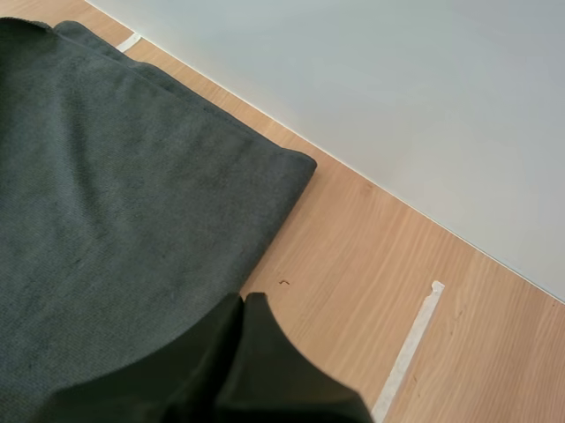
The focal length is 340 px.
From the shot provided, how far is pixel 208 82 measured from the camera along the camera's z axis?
1.318 feet

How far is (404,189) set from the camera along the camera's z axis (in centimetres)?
35.6

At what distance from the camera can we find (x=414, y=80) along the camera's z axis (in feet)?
0.835

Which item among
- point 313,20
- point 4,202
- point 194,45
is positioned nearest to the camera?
point 313,20

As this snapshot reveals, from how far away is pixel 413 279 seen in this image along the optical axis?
33.7 centimetres

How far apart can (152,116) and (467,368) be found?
40.0 cm

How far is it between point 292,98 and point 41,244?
0.889ft

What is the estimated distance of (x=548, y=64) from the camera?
19.7 cm

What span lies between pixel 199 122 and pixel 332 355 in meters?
0.273

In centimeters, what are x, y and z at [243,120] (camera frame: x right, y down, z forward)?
(-4.9, -10.7, 38.7)

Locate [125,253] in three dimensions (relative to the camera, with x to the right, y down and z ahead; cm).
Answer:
(-14.5, 3.5, 30.8)

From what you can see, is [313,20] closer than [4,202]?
Yes

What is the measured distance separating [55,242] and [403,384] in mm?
333

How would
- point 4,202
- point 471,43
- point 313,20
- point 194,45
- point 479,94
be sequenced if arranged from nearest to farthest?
1. point 471,43
2. point 479,94
3. point 313,20
4. point 4,202
5. point 194,45

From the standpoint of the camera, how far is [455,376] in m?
0.305

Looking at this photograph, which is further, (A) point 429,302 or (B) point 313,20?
(A) point 429,302

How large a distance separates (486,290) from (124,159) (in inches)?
15.29

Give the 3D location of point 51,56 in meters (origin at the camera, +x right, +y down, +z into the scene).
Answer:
(-0.261, -0.176, 0.376)

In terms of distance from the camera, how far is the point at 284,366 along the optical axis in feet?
0.224

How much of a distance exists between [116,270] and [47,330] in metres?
0.067

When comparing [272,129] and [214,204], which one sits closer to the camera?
[214,204]

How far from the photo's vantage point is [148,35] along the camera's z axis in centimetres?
40.8

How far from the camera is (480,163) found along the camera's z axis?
27.7 centimetres
